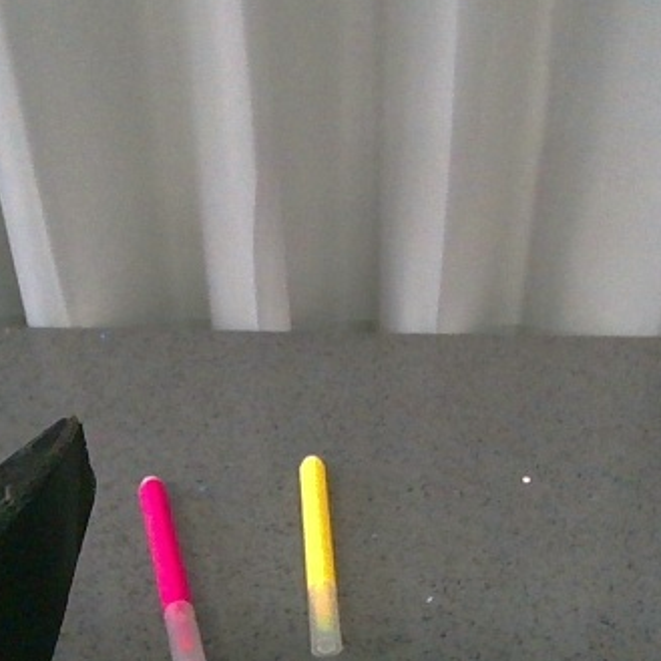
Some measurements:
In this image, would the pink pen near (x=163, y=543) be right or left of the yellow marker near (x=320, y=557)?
left
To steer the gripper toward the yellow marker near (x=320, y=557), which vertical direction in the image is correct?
down
